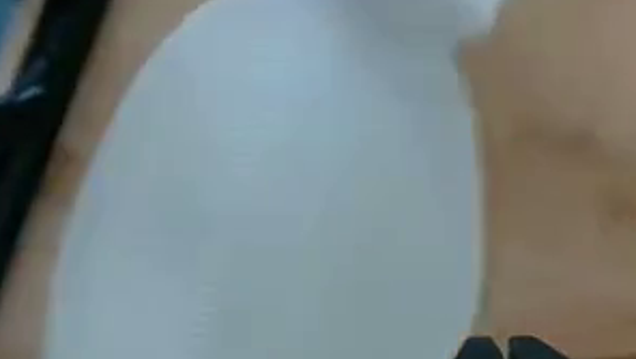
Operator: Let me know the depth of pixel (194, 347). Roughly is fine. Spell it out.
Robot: four hundred nineteen millimetres
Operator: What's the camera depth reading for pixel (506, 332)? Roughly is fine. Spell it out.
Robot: two hundred seventy-two millimetres
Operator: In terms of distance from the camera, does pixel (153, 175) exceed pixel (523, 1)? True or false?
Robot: true
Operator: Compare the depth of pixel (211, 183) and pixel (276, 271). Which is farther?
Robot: pixel (211, 183)
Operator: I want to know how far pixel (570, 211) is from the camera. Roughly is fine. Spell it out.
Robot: two hundred sixty-seven millimetres
